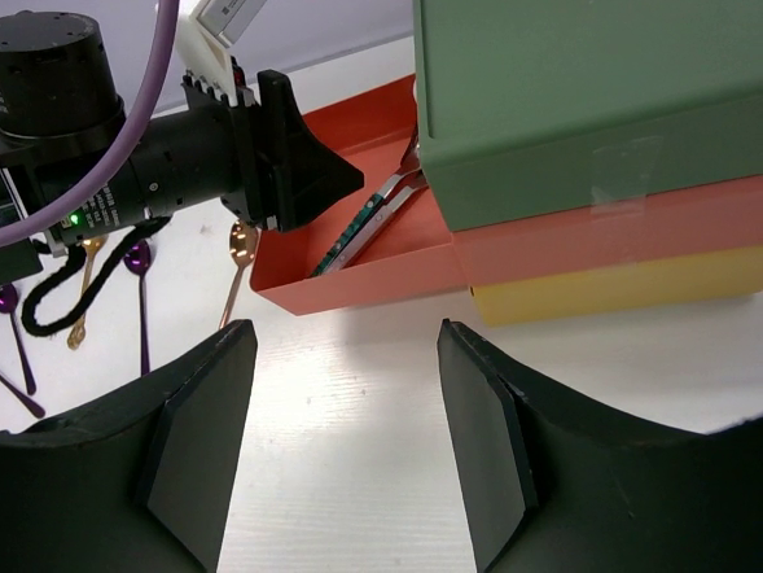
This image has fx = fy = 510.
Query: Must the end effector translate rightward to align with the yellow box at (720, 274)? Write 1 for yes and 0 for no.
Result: 1
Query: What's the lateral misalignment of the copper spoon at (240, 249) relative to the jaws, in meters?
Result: For the copper spoon at (240, 249): 0.116 meters to the left.
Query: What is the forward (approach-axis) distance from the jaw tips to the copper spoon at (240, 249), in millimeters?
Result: Roughly 295 millimeters.
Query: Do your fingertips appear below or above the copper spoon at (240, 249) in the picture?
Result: In the picture, the fingertips are below the copper spoon at (240, 249).
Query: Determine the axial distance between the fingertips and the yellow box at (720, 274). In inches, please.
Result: 5.3 inches.
